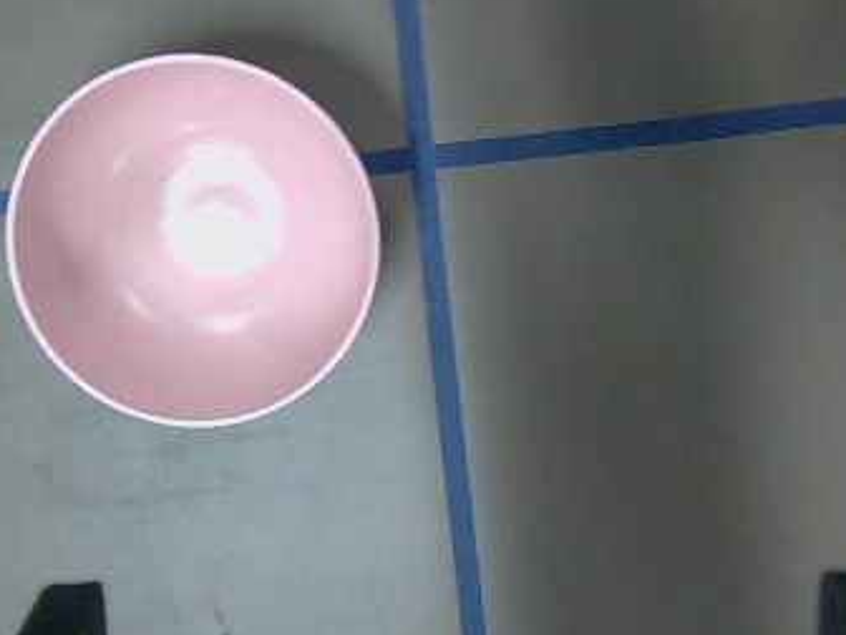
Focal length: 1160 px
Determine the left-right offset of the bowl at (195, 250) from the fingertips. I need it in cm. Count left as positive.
+7.9

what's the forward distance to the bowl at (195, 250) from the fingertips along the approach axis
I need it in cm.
30.6

